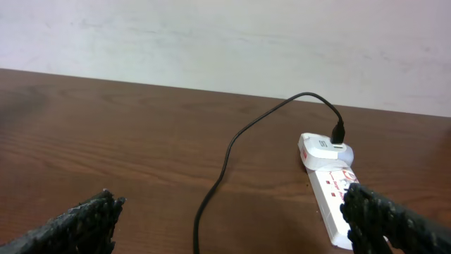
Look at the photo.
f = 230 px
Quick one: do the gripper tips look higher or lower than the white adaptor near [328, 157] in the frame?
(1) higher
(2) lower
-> 2
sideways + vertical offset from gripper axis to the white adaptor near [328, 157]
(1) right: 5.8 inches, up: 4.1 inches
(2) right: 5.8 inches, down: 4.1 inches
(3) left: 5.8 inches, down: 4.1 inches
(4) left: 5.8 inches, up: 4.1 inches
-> 2
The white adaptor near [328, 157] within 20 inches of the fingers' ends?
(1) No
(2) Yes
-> 2
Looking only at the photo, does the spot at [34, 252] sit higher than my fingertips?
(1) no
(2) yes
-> 1
